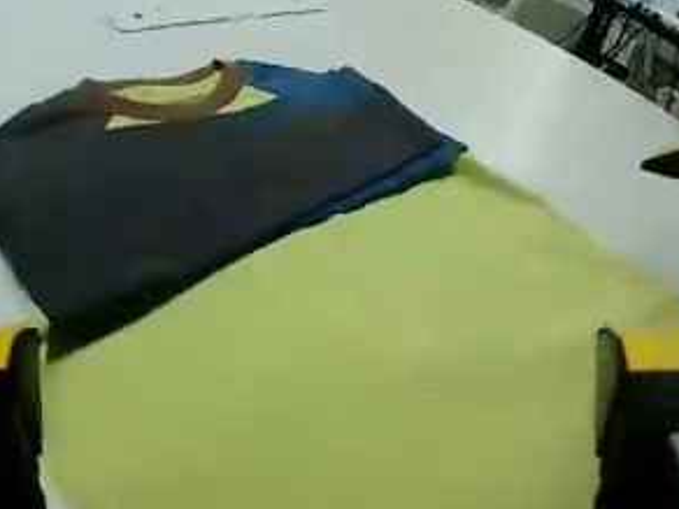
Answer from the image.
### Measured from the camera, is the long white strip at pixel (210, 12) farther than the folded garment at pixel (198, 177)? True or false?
true

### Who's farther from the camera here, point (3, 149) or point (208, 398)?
The farther one is point (3, 149).

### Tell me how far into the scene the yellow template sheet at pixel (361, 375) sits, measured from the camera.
The depth is 22.2 cm.

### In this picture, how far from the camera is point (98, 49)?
It's about 36.2 cm away.

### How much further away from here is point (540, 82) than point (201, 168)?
It's 30.3 cm deeper.

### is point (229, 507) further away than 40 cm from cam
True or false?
false

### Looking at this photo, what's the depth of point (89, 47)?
Its depth is about 35.9 cm.

